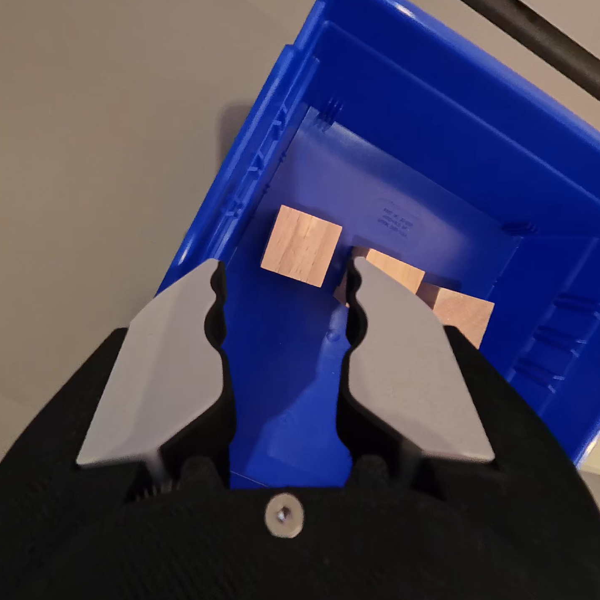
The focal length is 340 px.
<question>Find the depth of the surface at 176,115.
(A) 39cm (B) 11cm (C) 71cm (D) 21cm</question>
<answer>(D) 21cm</answer>
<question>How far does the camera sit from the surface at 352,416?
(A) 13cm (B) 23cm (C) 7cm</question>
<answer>(C) 7cm</answer>
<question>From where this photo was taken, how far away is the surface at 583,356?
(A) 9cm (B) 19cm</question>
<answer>(B) 19cm</answer>
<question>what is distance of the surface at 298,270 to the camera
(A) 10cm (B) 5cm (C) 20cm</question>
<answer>(C) 20cm</answer>
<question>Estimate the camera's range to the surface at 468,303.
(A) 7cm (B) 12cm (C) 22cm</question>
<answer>(C) 22cm</answer>
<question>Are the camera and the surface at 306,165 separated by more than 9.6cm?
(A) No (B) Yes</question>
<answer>(B) Yes</answer>
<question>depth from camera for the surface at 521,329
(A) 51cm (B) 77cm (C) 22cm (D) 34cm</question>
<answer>(C) 22cm</answer>
